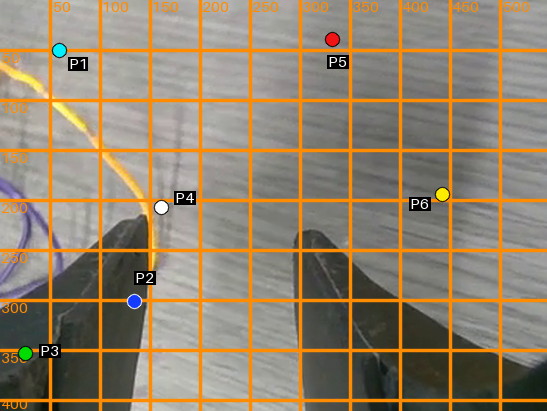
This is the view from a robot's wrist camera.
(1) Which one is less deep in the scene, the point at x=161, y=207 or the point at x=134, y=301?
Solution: the point at x=134, y=301
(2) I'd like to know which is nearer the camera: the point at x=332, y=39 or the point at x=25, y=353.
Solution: the point at x=25, y=353
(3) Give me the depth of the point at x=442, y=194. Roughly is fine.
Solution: 16 centimeters
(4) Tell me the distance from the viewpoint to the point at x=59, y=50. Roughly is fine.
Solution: 18 centimeters
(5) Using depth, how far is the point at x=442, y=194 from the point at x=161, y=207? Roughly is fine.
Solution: 7 centimeters
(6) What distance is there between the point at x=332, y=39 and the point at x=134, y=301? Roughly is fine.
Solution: 8 centimeters
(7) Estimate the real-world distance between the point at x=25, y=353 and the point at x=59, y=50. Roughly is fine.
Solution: 13 centimeters
